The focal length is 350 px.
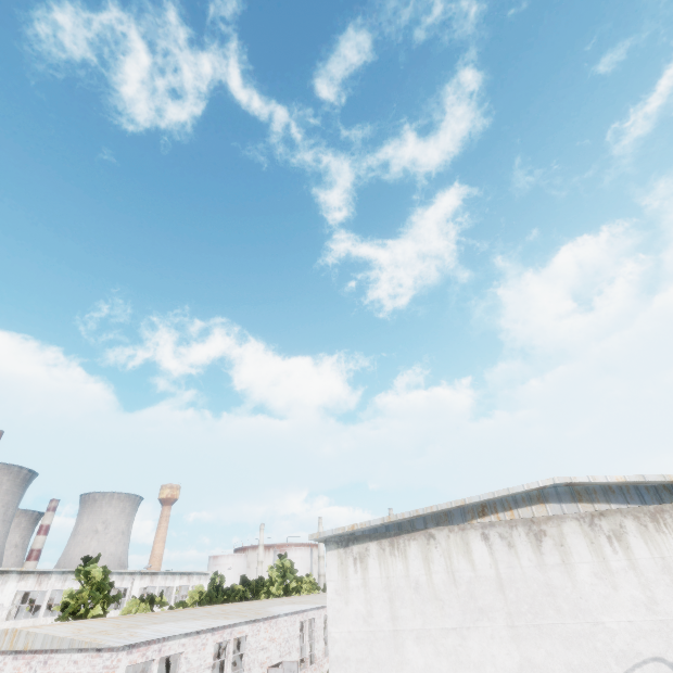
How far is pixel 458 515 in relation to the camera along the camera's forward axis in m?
12.0

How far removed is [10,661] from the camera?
15262 mm

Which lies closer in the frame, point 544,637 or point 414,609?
point 544,637

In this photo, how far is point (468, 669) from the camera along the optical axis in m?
9.82

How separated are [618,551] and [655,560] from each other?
0.85m

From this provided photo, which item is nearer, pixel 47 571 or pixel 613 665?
pixel 613 665

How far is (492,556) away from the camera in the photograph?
11050 millimetres

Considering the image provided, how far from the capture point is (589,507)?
11.0 m

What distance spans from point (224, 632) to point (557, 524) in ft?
65.7

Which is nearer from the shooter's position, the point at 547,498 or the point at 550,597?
the point at 550,597

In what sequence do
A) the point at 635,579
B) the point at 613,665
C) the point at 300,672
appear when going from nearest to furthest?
the point at 613,665, the point at 635,579, the point at 300,672

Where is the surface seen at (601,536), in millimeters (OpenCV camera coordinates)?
(8084, 6190, 10486)

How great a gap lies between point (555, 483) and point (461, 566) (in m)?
4.04

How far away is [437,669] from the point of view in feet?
32.8

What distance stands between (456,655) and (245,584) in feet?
171

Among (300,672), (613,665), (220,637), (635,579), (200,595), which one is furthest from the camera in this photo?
(200,595)

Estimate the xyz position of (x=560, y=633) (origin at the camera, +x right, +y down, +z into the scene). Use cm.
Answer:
(630, 843, 964)

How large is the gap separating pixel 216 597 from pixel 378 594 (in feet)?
137

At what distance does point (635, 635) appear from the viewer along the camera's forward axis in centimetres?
918

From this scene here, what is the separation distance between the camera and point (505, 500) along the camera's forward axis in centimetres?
1177

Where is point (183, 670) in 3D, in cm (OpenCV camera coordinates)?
(-755, 1668, 1696)

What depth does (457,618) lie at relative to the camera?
413 inches

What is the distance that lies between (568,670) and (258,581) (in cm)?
5431
